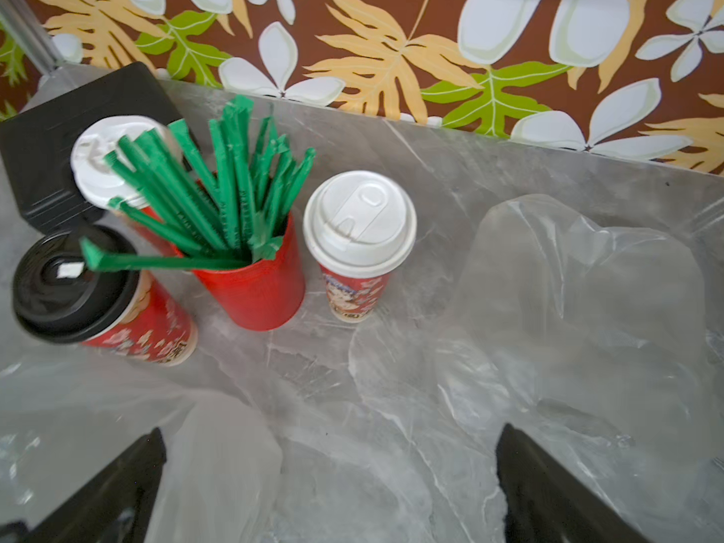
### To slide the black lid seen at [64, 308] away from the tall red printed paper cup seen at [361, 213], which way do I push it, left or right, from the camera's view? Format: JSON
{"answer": "left"}

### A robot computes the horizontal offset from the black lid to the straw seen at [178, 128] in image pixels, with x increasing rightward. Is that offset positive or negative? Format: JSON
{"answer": "positive"}

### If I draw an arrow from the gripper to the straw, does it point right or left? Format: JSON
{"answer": "left"}

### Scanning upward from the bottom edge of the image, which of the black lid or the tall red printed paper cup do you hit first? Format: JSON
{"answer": "the black lid"}

